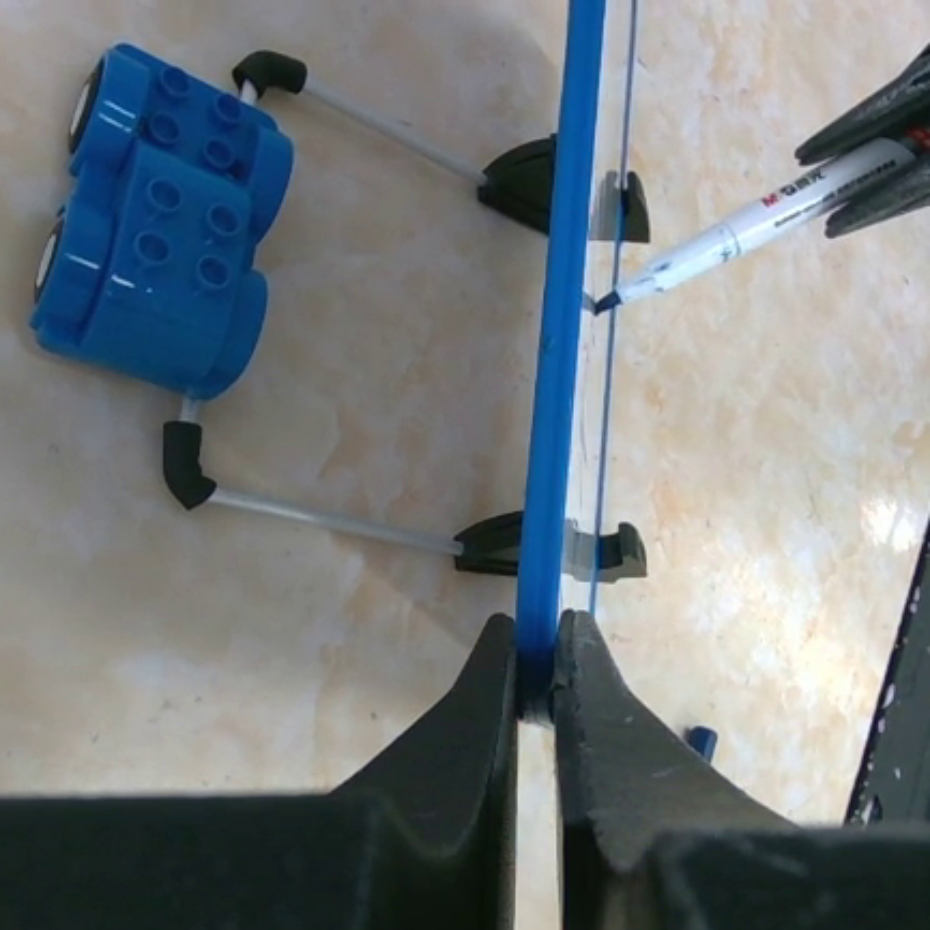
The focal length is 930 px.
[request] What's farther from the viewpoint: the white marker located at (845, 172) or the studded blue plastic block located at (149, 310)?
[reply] The studded blue plastic block.
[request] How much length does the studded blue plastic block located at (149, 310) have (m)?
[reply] 0.086 m.
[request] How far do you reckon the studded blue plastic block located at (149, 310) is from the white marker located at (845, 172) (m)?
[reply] 0.173 m.
